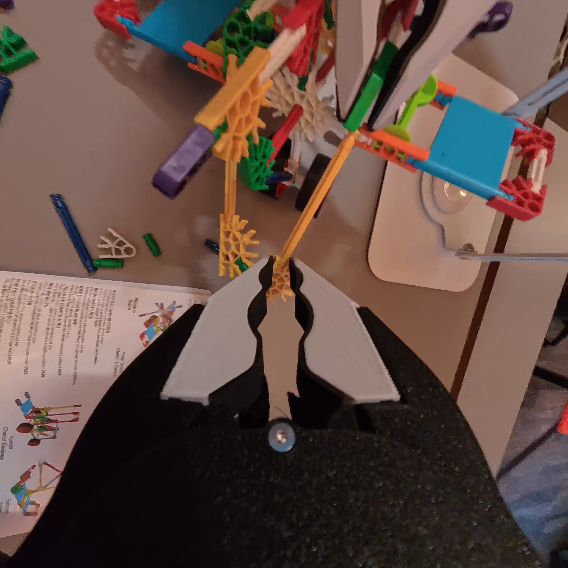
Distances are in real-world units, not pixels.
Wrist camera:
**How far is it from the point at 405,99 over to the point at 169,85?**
Straight-line distance, the point at 405,99 to the point at 169,85: 6.4 inches.

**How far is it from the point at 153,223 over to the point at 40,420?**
Straight-line distance, the point at 153,223 to the point at 40,420: 6.3 inches.

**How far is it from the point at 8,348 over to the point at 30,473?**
Straight-line distance, the point at 8,348 to the point at 30,473: 3.7 inches.

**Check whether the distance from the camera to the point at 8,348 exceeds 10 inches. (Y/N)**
N.

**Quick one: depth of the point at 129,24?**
The point at 129,24 sits 5.5 inches from the camera.

